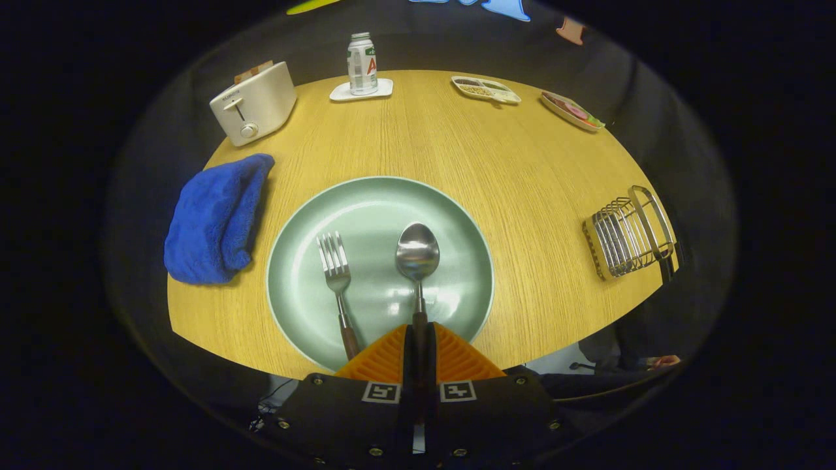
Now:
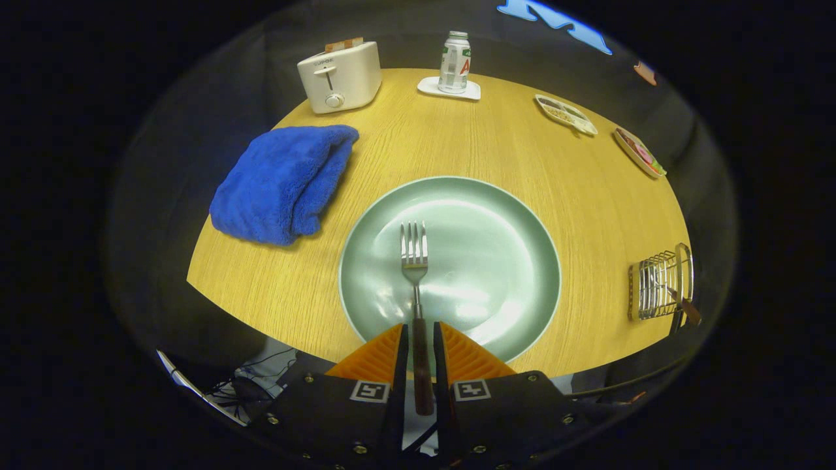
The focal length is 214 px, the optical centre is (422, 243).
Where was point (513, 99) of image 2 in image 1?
[426, 86]
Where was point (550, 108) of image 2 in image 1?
[467, 86]
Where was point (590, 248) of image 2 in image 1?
[530, 217]
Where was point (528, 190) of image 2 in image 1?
[445, 173]
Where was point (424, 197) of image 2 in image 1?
[332, 206]
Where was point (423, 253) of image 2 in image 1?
[343, 262]
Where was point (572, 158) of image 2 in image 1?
[494, 130]
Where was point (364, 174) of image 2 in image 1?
[280, 197]
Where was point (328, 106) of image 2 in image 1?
[244, 137]
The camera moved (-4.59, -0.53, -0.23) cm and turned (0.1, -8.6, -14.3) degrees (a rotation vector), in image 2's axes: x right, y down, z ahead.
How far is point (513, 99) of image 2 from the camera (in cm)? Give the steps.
Match in image 1: (426, 86)
Lens distortion: too large to triangulate
Depth ≈ 34.3 cm
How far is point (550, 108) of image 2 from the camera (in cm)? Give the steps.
Match in image 1: (467, 86)
Lens distortion: too large to triangulate
Depth ≈ 32.4 cm
